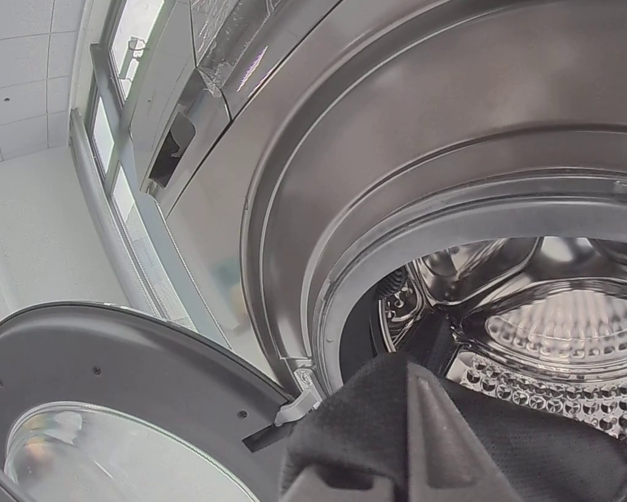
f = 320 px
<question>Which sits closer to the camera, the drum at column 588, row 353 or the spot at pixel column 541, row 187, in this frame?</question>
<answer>the spot at pixel column 541, row 187</answer>
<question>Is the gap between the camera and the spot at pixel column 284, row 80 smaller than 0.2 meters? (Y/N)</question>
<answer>Y</answer>
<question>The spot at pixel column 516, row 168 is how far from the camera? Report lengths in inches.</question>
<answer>3.8 inches</answer>
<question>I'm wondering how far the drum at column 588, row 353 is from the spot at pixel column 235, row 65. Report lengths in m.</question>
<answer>0.548 meters</answer>
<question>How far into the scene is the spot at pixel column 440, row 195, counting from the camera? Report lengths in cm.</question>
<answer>12.0 centimeters</answer>
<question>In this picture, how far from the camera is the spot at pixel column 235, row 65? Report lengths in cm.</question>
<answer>16.0 centimeters</answer>
